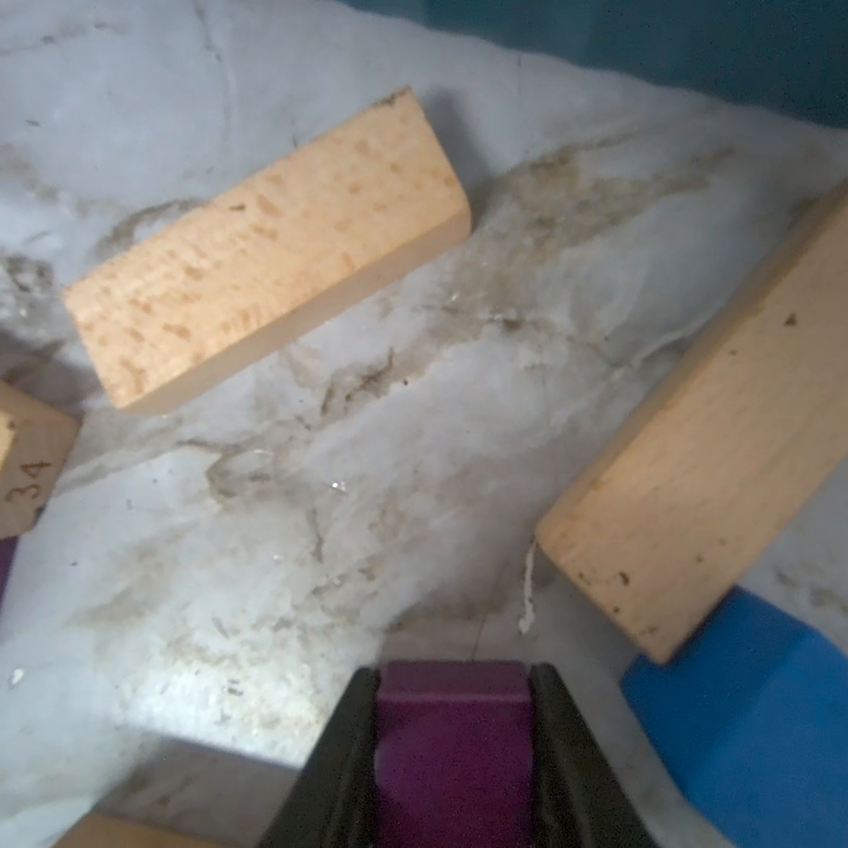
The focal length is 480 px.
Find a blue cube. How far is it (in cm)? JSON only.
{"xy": [792, 749], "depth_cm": 6.8}
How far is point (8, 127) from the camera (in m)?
0.104
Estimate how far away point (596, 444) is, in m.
0.098
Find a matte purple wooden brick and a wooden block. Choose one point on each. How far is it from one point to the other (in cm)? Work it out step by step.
Matte purple wooden brick: pixel (453, 711), depth ≈ 8.0 cm
Wooden block: pixel (811, 351), depth ≈ 8.2 cm
Offset in the image plane ≈ 8.4 cm
Depth offset = 8.2 - 8.0 = 0.2 cm
Total distance = √(offset in the image plane² + depth offset²) = √(8.4² + 0.2²) = 8.4 cm
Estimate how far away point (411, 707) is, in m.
0.080
